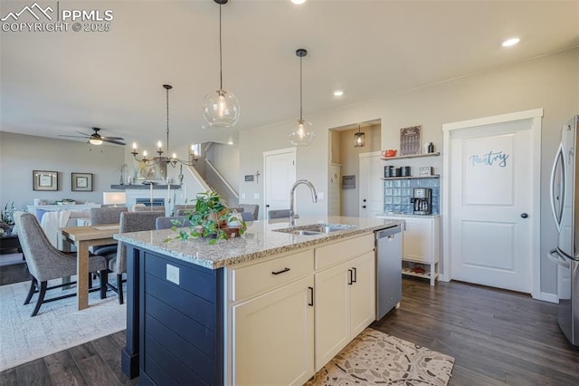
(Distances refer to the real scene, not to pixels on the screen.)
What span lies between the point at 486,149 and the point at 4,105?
747cm

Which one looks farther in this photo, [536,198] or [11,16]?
[536,198]

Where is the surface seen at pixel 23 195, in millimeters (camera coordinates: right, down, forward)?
(-6888, 58, 6957)

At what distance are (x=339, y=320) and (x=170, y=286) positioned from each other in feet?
3.69

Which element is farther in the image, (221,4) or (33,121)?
(33,121)

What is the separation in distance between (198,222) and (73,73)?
3208 mm

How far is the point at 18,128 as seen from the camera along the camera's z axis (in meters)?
6.25

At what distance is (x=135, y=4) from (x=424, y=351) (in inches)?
136

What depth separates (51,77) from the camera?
3.43 metres

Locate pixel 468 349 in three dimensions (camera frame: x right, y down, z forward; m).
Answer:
(1.33, 1.17, 2.01)

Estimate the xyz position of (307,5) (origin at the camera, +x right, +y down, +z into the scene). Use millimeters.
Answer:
(143, -1515, 2182)

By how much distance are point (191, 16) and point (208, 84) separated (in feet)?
4.88

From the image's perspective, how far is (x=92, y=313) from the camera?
2600 mm

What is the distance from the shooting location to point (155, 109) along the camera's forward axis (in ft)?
15.8

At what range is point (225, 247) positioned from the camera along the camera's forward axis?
1353mm

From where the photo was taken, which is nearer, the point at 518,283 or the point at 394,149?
the point at 518,283

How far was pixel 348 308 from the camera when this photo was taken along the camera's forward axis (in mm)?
1931

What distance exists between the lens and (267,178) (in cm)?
591

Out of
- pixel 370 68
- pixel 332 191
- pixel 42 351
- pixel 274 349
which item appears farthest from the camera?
pixel 332 191

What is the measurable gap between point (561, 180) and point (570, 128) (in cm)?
43

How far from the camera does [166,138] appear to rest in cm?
743

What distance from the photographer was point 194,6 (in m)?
2.16

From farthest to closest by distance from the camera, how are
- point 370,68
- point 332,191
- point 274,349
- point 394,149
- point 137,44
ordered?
point 332,191
point 394,149
point 370,68
point 137,44
point 274,349
